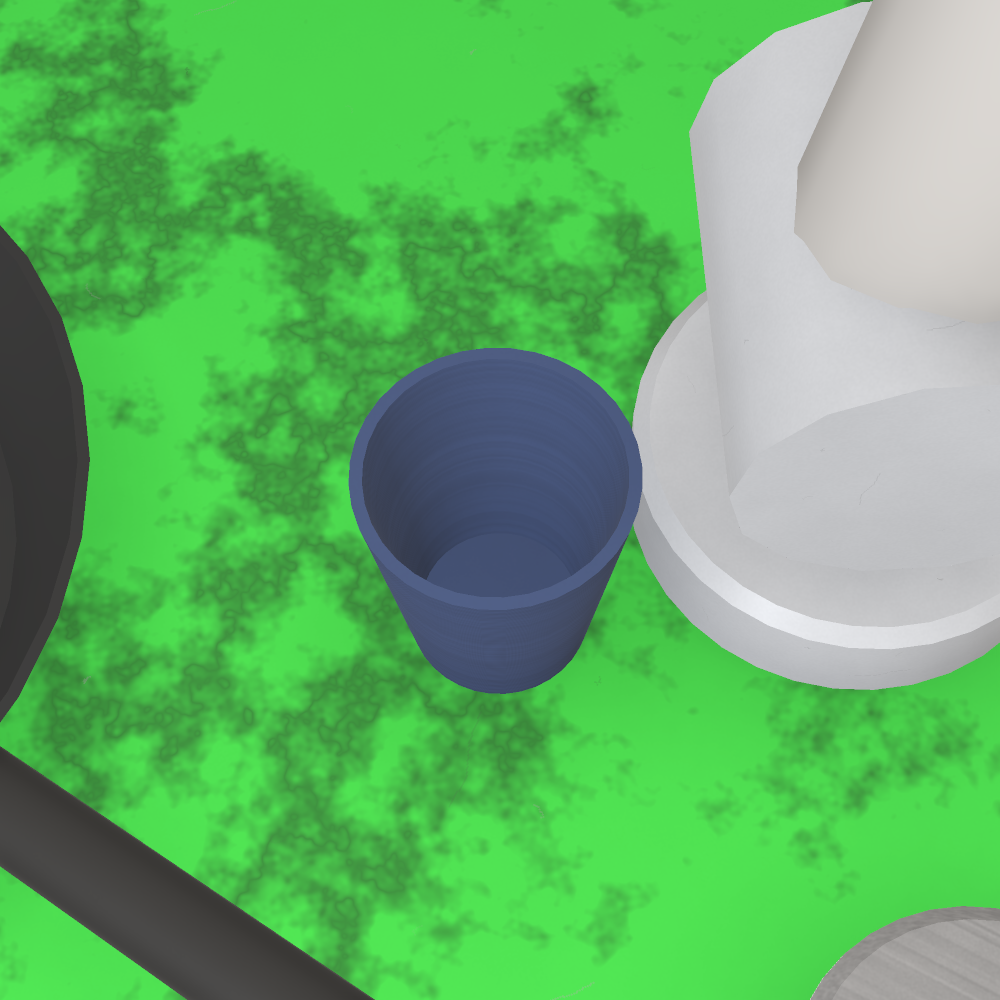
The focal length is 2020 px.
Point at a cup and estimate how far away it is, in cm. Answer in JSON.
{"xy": [496, 509], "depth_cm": 51.6}
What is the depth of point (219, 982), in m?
0.420
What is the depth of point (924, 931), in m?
0.446
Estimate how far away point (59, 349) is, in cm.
50.3
